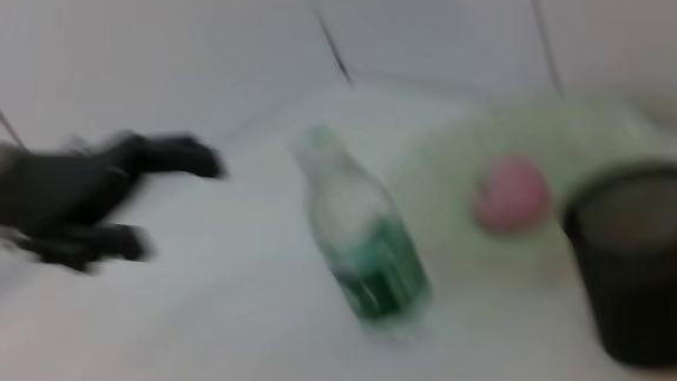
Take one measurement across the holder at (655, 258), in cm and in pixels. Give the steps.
Real size ≈ 11.8 cm
Edges: (637, 164), (656, 368)
Apparent size = √((656 - 637)² + (368 - 164)²) = 205 px
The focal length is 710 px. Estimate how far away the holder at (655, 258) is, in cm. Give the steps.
Distance from the camera = focal length · real size / apparent size = 710 · 11.8 / 205 = 40.9 cm
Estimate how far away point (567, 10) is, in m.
0.629
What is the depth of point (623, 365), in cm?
41.1
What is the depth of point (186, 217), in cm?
72.0
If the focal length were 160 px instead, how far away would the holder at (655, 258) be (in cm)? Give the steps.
Distance from the camera = focal length · real size / apparent size = 160 · 11.8 / 205 = 9.2 cm
